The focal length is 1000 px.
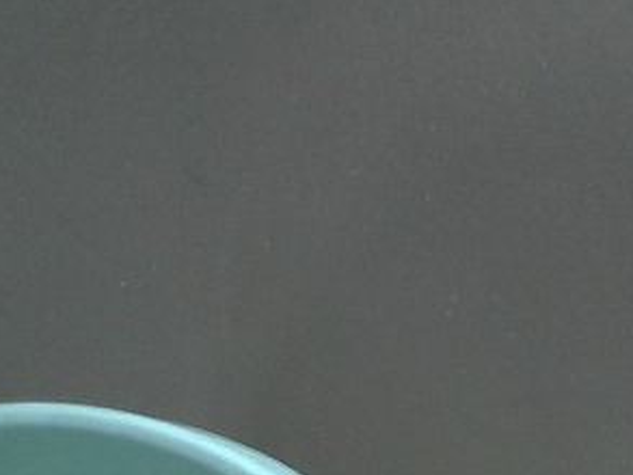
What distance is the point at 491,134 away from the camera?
0.729 ft

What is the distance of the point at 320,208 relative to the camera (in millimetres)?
232

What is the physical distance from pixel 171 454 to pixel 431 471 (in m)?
0.06

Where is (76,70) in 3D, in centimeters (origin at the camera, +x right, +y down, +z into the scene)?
(-5.7, -4.0, 25.1)

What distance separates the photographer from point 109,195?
0.25 m

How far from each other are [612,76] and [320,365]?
0.301 feet

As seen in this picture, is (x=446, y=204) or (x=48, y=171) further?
(x=48, y=171)

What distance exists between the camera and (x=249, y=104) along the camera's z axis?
238 mm

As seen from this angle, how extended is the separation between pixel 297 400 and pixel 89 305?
5.6 centimetres

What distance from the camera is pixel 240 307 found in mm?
236

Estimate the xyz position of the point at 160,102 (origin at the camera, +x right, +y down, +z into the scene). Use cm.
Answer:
(-3.6, -3.2, 24.4)

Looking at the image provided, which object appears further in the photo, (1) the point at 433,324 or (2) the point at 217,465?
(1) the point at 433,324

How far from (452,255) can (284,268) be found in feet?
0.13

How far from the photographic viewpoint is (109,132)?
9.74 inches

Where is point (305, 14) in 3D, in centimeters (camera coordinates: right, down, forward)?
(-0.2, -5.1, 23.6)

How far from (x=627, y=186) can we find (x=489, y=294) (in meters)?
0.04

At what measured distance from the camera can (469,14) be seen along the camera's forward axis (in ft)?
0.74

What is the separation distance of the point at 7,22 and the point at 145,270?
71mm

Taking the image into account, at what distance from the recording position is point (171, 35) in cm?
24.5

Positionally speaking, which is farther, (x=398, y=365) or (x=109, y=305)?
(x=109, y=305)

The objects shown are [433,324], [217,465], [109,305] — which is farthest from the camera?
[109,305]

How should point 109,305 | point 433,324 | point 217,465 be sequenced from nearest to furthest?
point 217,465 < point 433,324 < point 109,305

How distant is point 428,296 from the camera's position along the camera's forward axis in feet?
0.73
